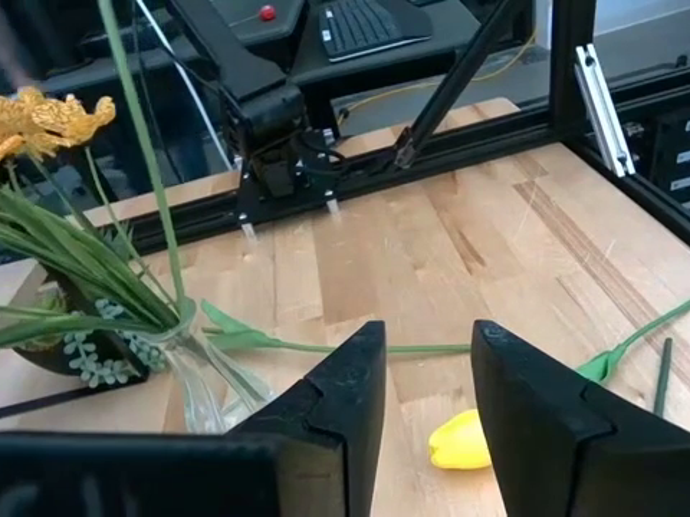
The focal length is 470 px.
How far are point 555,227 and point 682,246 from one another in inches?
4.29

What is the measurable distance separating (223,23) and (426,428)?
46.9cm

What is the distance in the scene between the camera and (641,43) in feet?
8.83

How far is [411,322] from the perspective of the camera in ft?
1.32

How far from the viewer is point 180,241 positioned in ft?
1.94

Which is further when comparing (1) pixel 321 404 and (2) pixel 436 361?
(2) pixel 436 361

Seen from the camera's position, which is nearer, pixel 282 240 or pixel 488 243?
pixel 488 243

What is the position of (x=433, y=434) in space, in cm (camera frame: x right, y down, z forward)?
(5.7, 11.3, 29.3)

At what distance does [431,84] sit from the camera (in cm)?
82.0

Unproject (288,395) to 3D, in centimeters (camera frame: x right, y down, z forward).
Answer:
(-0.8, 2.1, 7.0)

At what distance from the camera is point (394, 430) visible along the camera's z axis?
32.6 cm

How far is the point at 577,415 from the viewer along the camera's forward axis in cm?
6.0

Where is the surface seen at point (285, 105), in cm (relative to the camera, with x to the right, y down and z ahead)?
(-6.3, -16.3, 50.1)

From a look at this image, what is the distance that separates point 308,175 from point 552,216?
285mm

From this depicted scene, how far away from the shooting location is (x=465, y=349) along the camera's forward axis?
36.4 centimetres

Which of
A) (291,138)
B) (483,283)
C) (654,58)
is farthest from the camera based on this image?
(654,58)

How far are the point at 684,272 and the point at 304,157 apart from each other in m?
0.42

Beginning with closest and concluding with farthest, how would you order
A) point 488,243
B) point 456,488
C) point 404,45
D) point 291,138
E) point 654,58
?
1. point 456,488
2. point 488,243
3. point 291,138
4. point 404,45
5. point 654,58

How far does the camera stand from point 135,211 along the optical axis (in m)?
0.67

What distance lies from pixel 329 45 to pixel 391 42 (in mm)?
119

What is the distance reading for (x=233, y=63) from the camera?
503 mm

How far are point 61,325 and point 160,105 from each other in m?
0.73

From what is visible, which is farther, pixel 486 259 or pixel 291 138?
pixel 291 138
